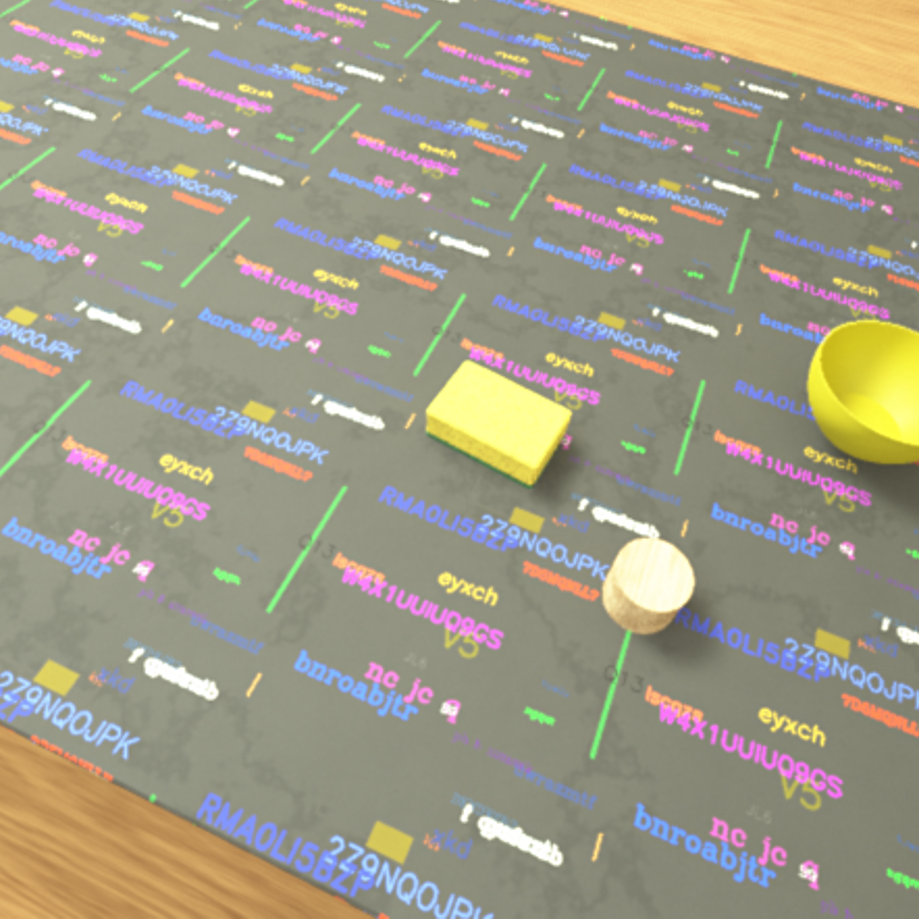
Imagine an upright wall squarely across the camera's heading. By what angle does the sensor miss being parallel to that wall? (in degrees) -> About 57 degrees
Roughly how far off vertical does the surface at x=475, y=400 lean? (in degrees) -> About 90 degrees
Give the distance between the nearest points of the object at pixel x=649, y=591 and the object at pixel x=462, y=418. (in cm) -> About 9.6 cm
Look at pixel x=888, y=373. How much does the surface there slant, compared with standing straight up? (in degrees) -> About 30 degrees
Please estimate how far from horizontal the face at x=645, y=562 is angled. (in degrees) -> About 0 degrees
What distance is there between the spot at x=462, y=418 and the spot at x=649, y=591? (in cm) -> About 20.6 cm
